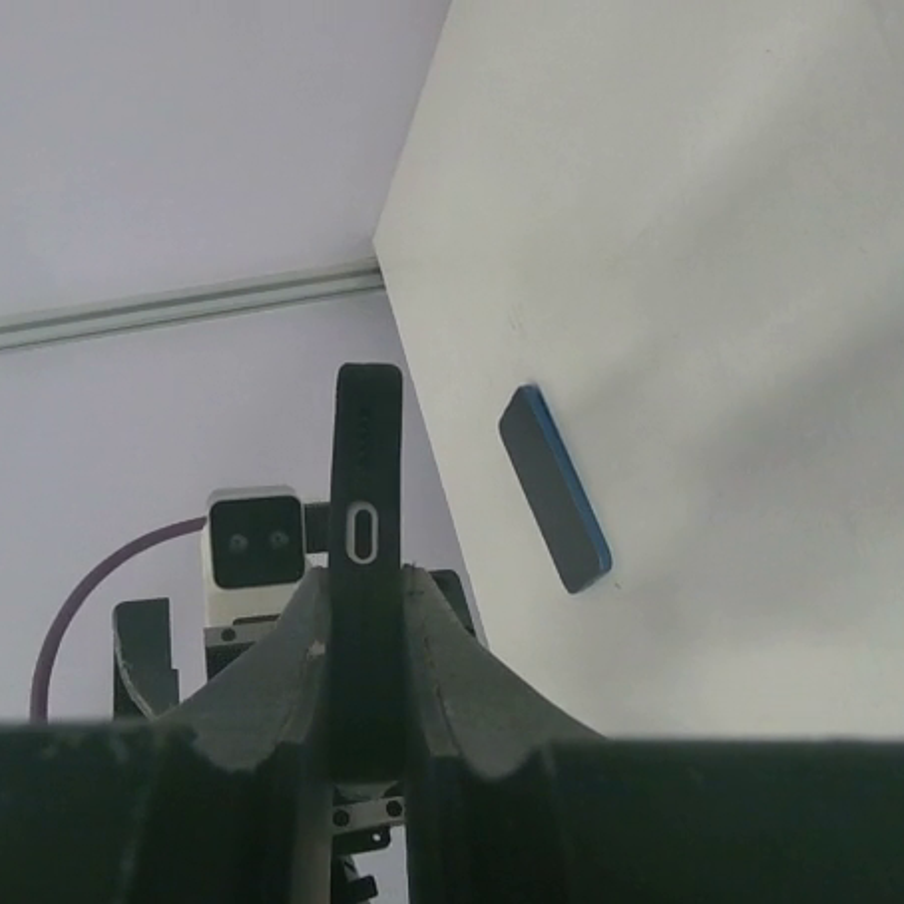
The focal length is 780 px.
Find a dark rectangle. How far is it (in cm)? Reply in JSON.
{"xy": [568, 526], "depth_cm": 53.9}
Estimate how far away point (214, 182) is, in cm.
68.9
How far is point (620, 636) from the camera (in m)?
0.519
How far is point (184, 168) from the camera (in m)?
0.661
